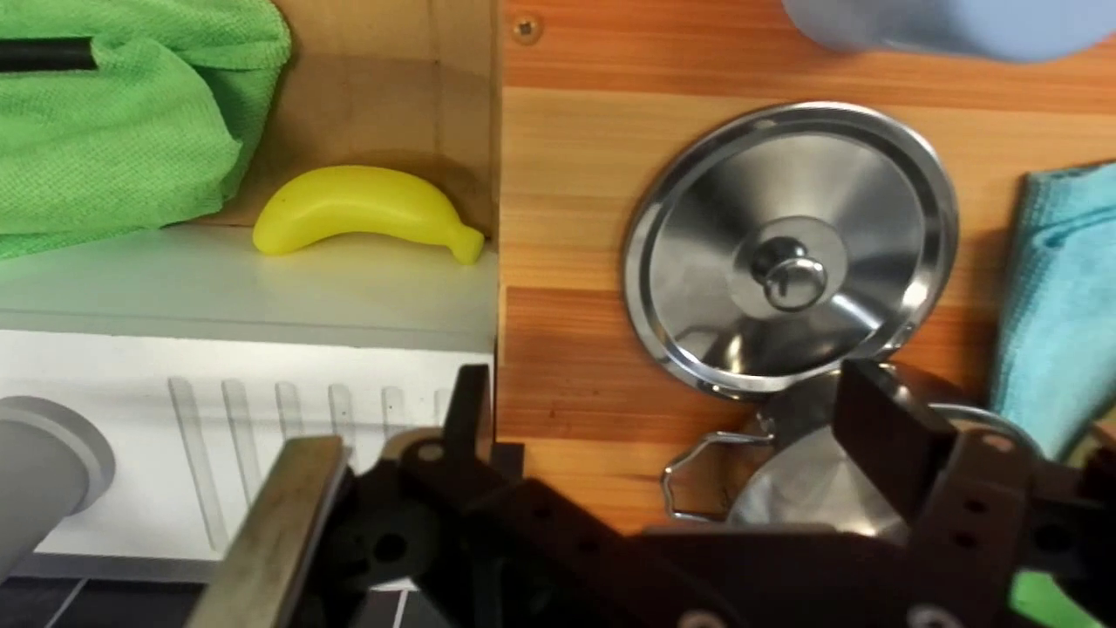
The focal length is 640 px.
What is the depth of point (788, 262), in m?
0.192
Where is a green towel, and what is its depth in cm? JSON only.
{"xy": [129, 136], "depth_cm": 22.8}
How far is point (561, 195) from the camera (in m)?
0.190
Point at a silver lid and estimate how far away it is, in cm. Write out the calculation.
Location: (788, 254)
Endpoints: (625, 295), (953, 193)
Size in the image = √((953 − 625)² + (295 − 193)²) = 343 px
Real size ≈ 9.9 cm
Distance from the camera = focal length × real size / size in the image = 640 × 9.9 / 343 = 18.5 cm
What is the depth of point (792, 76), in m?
0.174
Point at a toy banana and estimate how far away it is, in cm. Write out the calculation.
Location: (343, 199)
Endpoints: (264, 207), (458, 217)
Size in the image = √((458 − 264)² + (217 − 207)²) = 194 px
Real size ≈ 8.2 cm
Distance from the camera = focal length × real size / size in the image = 640 × 8.2 / 194 = 27.1 cm
